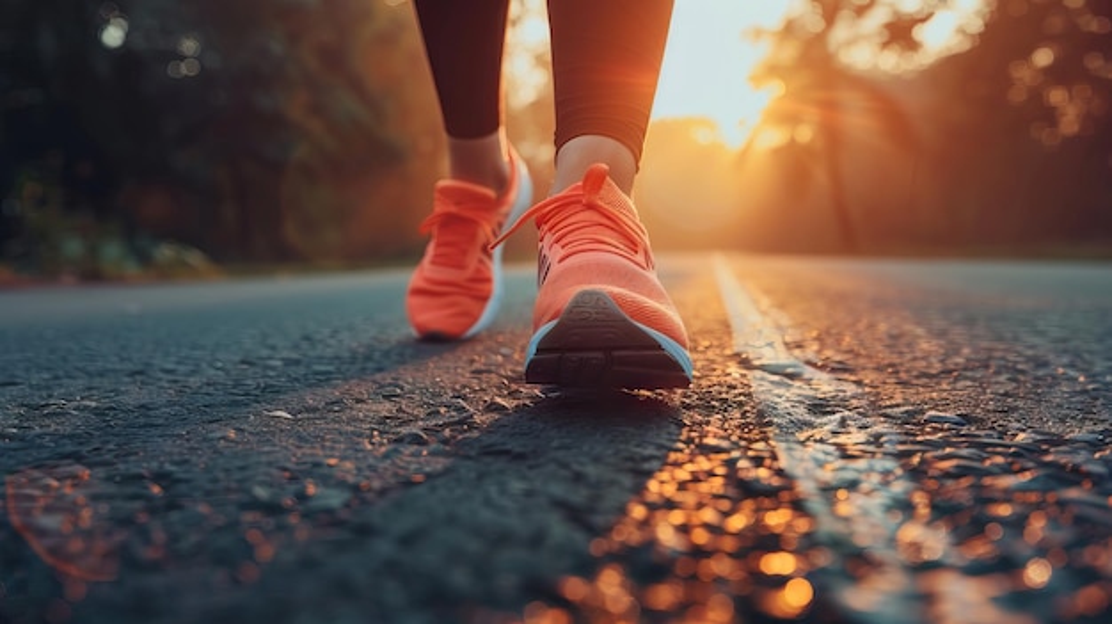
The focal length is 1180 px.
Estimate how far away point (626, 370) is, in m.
0.704
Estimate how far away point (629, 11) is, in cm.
87.1
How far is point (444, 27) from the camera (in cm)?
98.5
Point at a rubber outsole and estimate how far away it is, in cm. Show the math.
Pixel: (604, 349)
Edges: (532, 340), (690, 361)
Size in pixels = √((690 - 532)² + (361 - 340)²) = 159 px
Actual size ≈ 9.5 cm
Depth = focal length · actual size / size in pixels = 1180 · 9.5 / 159 = 70.5 cm
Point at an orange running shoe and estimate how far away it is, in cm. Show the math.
Pixel: (601, 296)
Edges: (572, 185), (626, 386)
Size in pixels = √((626 - 572)² + (386 - 185)²) = 208 px
Actual size ≈ 12.8 cm
Depth = focal length · actual size / size in pixels = 1180 · 12.8 / 208 = 72.6 cm
